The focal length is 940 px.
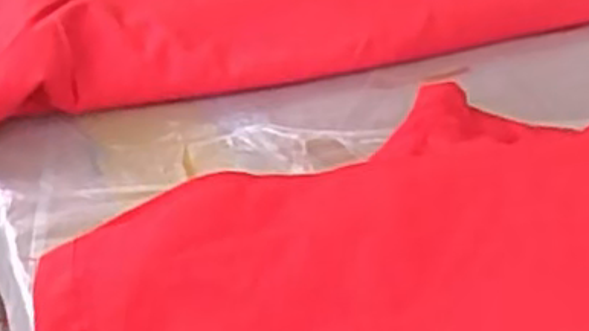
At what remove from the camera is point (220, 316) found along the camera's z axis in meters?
0.370

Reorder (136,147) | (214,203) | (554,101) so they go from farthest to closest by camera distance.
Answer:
(554,101), (136,147), (214,203)

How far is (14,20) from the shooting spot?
488mm

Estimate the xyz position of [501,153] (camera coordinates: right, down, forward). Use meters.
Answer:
(0.097, -0.006, 0.453)

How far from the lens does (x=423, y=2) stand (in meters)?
0.574

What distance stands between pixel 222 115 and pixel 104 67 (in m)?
0.067

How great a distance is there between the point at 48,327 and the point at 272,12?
10.67 inches

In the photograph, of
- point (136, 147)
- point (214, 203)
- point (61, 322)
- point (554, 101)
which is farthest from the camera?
point (554, 101)

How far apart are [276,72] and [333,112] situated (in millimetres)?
41

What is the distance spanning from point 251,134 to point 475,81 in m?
0.138

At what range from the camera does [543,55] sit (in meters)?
0.556

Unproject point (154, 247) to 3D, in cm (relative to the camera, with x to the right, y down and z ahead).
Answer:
(-5.7, 3.3, 37.9)

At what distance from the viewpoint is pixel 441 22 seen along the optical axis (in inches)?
21.86

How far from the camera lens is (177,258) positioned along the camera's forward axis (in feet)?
1.241

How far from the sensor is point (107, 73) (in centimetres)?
48.7

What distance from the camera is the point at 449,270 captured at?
40.1cm

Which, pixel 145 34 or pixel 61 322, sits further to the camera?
pixel 145 34

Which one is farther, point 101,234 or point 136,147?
point 136,147

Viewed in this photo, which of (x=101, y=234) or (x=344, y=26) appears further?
(x=344, y=26)

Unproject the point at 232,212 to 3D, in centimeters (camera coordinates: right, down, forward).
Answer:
(-2.6, 2.0, 39.6)

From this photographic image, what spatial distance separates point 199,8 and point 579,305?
0.962 feet

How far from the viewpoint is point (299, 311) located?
0.377m

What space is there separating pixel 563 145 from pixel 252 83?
167 mm
